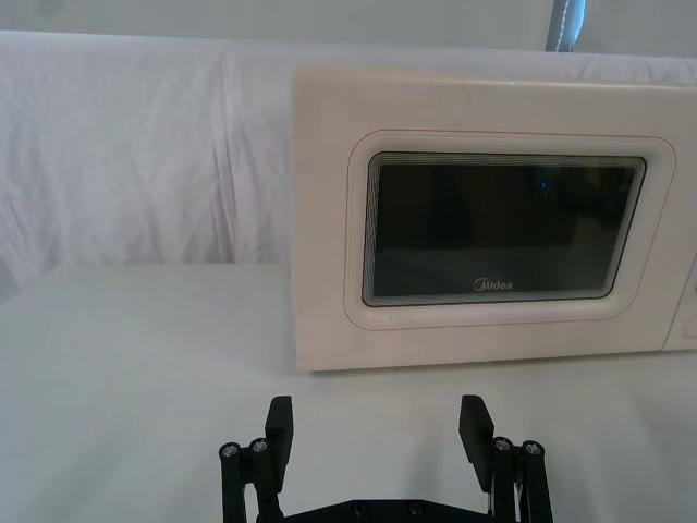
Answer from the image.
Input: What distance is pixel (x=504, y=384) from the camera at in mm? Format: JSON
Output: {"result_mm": 378}
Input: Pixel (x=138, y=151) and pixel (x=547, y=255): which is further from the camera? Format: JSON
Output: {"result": "pixel (x=138, y=151)"}
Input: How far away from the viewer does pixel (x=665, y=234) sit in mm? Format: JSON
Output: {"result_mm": 363}
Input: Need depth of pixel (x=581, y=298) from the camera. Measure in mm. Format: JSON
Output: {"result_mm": 387}
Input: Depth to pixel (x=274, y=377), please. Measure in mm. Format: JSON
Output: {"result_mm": 384}
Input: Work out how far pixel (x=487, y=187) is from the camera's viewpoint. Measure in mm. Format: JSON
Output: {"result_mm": 330}
